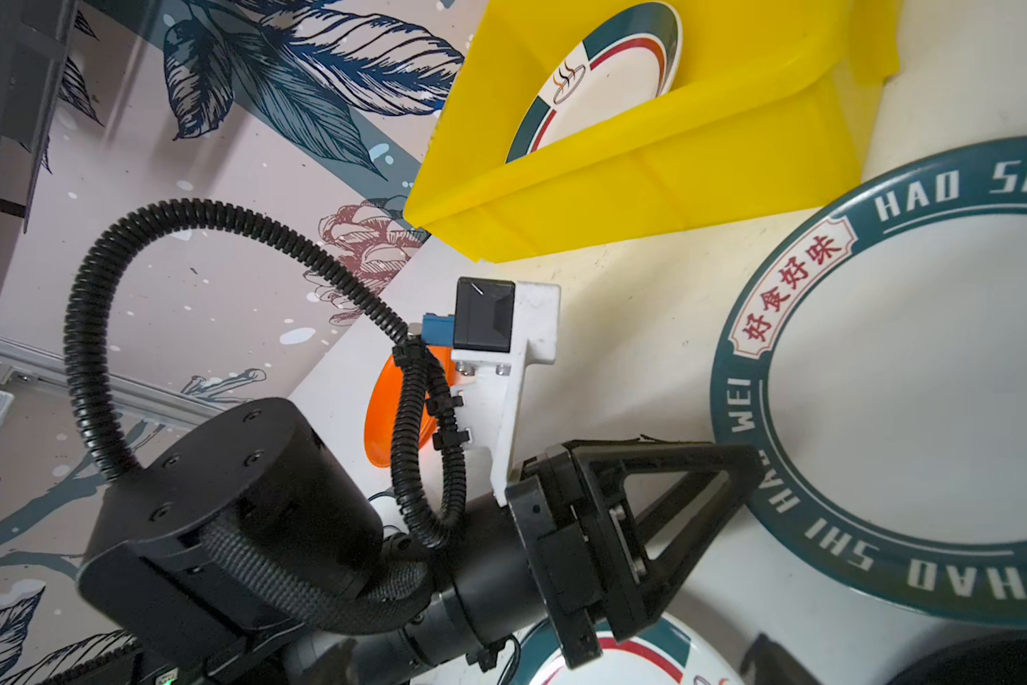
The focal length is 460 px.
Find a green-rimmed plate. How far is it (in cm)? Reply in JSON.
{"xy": [964, 359], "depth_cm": 18.7}
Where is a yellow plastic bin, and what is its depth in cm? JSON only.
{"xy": [746, 146], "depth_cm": 23.1}
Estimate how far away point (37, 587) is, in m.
0.626
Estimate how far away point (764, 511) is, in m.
0.204
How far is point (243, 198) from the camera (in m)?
0.587
